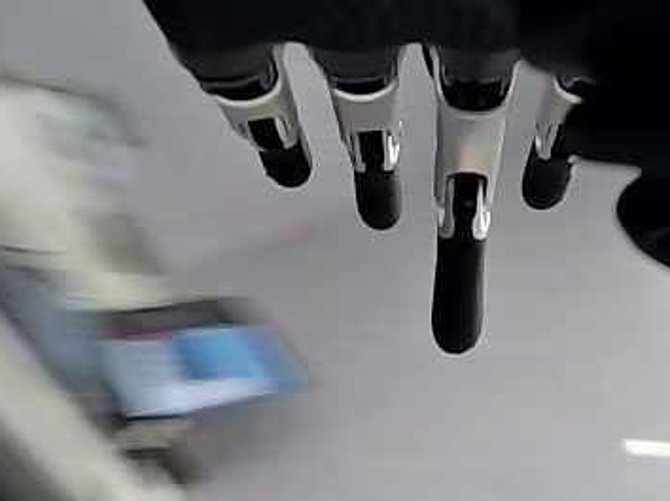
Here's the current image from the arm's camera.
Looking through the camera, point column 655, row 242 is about 0.079 m away.
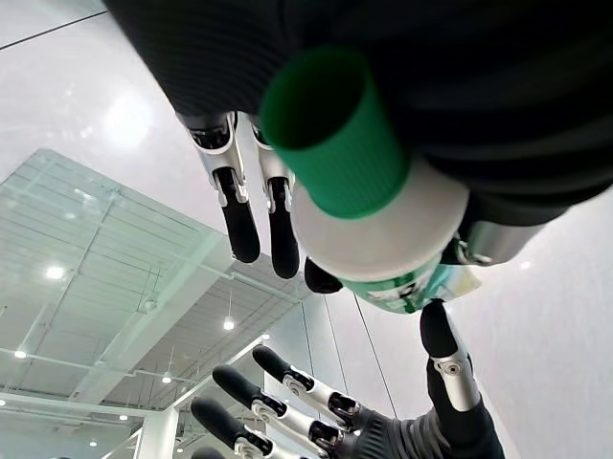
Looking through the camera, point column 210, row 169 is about 0.132 m away.
